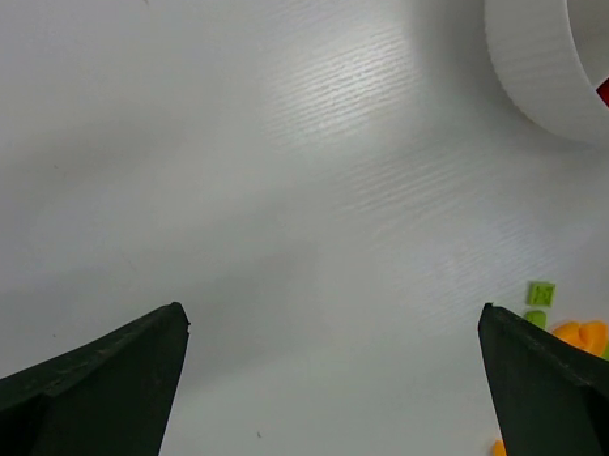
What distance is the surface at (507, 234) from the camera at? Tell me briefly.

It's about 0.317 meters away.

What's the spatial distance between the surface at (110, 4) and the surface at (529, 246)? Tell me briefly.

Roughly 0.276 meters in a straight line.

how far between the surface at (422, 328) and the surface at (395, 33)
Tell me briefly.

roughly 0.178 meters

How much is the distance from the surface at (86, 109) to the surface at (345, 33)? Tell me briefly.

About 0.141 meters.

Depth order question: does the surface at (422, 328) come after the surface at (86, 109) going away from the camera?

Yes

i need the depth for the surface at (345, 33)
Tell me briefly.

Close to 0.283 meters.

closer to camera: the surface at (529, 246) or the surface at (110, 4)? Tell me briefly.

The surface at (110, 4), I think.

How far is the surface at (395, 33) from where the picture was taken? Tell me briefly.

The surface at (395, 33) sits about 0.286 meters away.

